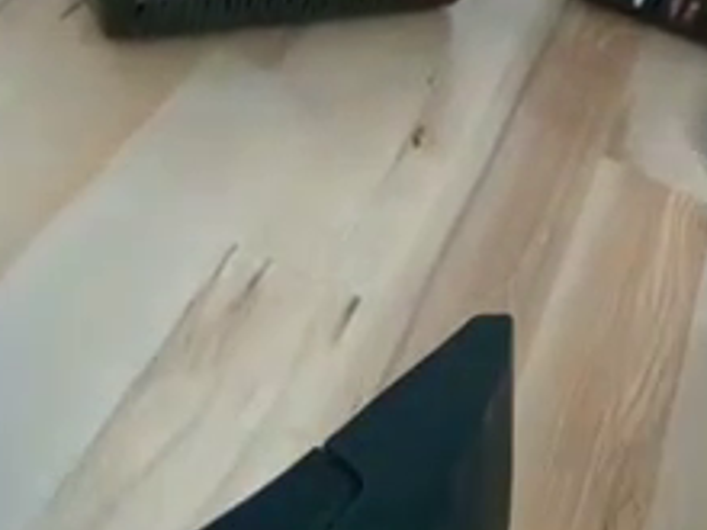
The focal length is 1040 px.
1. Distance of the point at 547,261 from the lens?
Estimated at 32 cm.
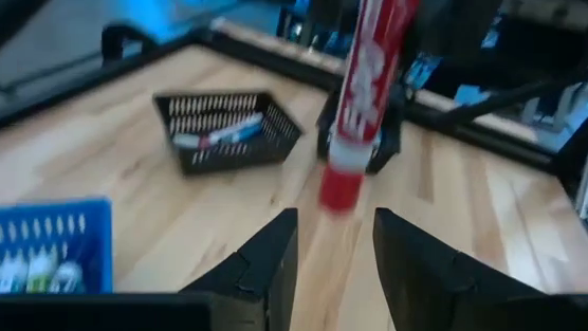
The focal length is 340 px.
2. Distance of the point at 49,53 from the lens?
Estimated at 223 cm.
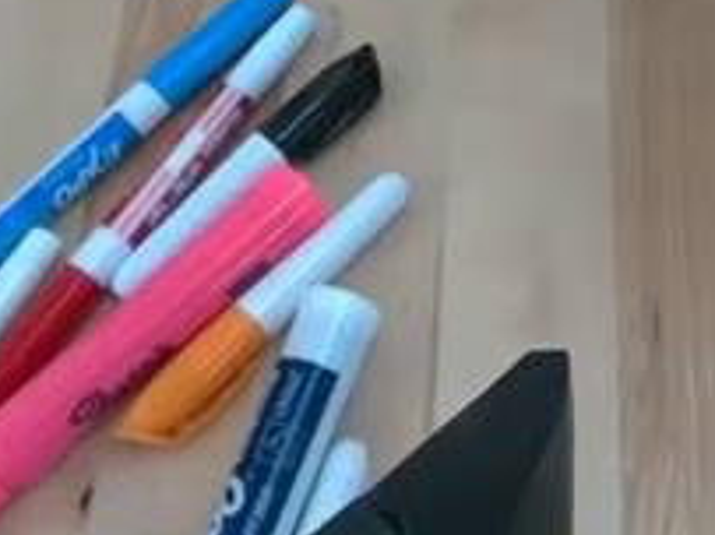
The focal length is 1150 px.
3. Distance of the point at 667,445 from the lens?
Estimated at 26 cm.
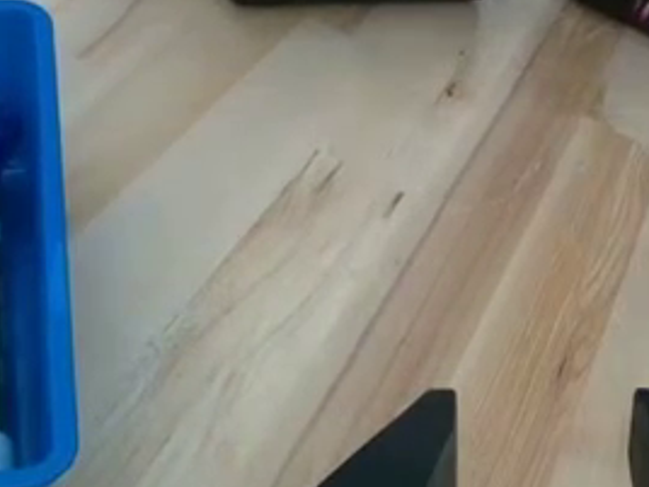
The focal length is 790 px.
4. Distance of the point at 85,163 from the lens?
Estimated at 30 cm.
